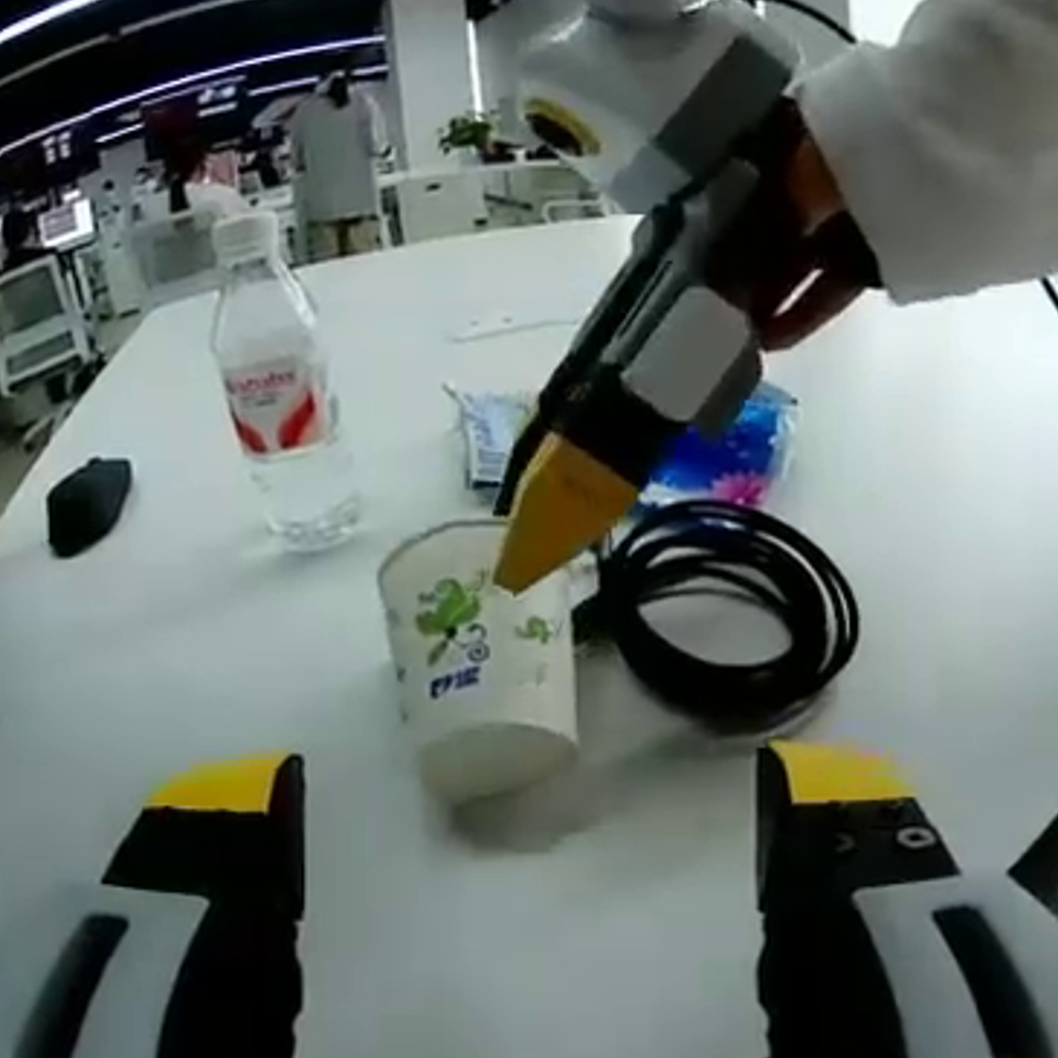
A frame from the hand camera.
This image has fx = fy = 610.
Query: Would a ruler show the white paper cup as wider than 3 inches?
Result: No.
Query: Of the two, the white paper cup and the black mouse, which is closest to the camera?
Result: The white paper cup.
